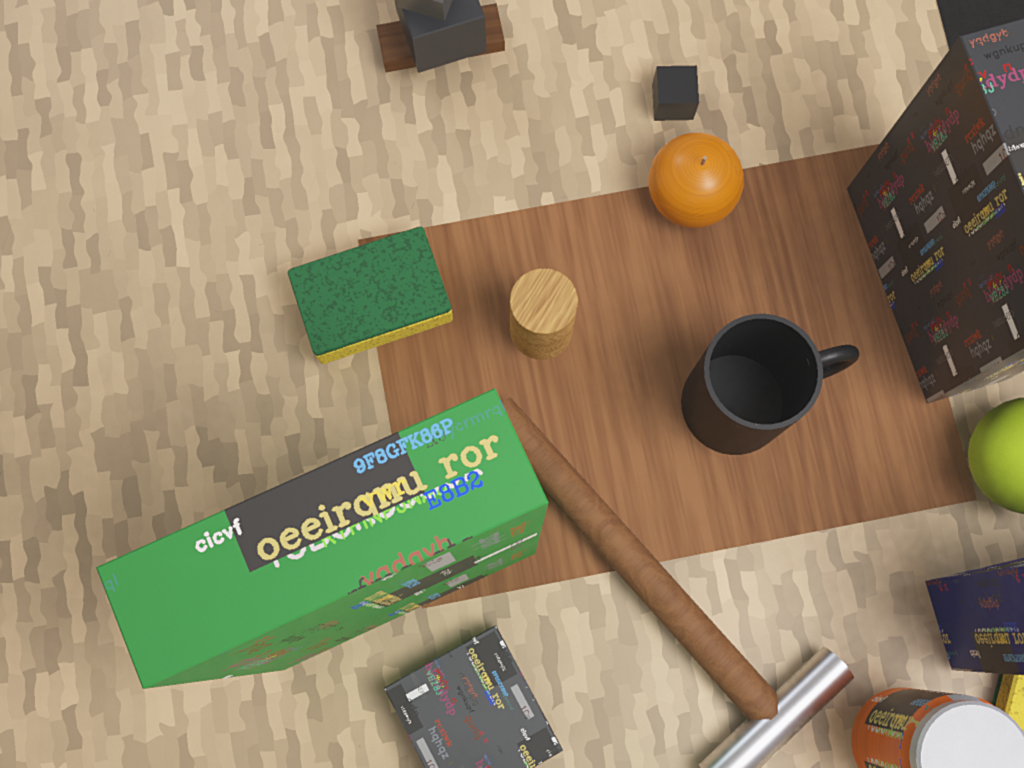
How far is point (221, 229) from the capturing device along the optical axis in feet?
2.781

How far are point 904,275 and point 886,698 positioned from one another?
0.890 ft

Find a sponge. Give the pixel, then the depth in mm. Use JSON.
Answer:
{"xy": [370, 295], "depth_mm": 803}

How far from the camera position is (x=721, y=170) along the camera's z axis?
79.4 cm

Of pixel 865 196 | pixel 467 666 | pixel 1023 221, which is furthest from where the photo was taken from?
pixel 865 196

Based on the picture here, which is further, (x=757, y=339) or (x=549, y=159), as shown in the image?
(x=549, y=159)

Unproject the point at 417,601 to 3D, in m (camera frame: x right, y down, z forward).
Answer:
(-0.057, 0.130, 0.725)

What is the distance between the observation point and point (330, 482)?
50.1 cm

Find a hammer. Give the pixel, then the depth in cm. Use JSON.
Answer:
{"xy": [687, 617], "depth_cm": 76.6}

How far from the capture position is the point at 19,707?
781 mm

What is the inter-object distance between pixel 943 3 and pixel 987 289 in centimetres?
103.6

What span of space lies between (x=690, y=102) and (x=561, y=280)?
175 millimetres

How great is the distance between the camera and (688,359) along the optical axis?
827 millimetres

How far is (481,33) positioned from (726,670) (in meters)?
0.453

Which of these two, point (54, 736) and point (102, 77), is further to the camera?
point (102, 77)

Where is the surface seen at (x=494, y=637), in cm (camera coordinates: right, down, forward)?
(-1.1, 16.0, 76.3)

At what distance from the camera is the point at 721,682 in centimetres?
76.3

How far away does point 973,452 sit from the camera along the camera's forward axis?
0.776 meters

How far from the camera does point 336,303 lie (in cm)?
80.2
